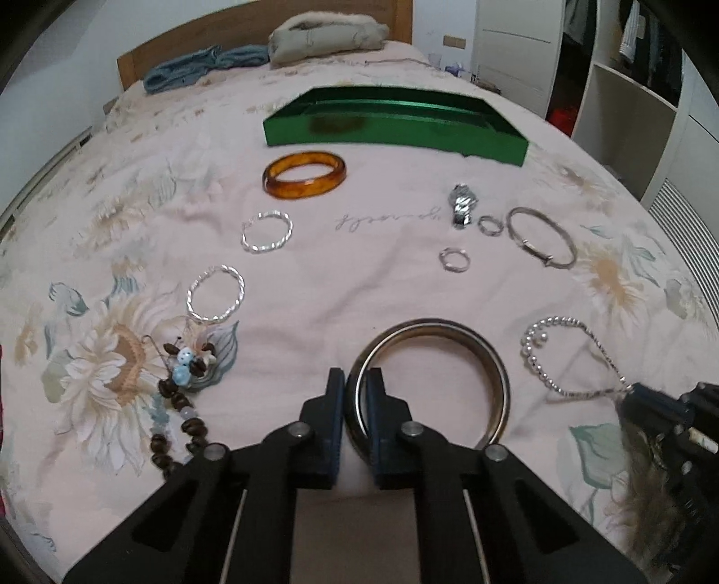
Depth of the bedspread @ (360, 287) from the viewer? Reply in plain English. From the lens, the bedspread @ (360, 287) is about 6 inches away.
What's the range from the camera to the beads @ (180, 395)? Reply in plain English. In this image, the depth of the beads @ (180, 395) is roughly 4 inches.
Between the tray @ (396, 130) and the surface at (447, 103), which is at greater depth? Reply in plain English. Out of the tray @ (396, 130) and the surface at (447, 103), the one further from the camera is the surface at (447, 103).
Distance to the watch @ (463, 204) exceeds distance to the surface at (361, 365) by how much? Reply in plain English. The difference in camera distance, the watch @ (463, 204) minus the surface at (361, 365), is 3 inches.
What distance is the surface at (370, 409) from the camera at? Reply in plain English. The scene depth at the surface at (370, 409) is 4 inches.
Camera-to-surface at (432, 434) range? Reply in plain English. The surface at (432, 434) appears at a camera distance of 3 inches.
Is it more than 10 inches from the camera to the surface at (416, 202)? No
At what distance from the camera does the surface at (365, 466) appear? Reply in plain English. In camera coordinates, the surface at (365, 466) has a depth of 4 inches.
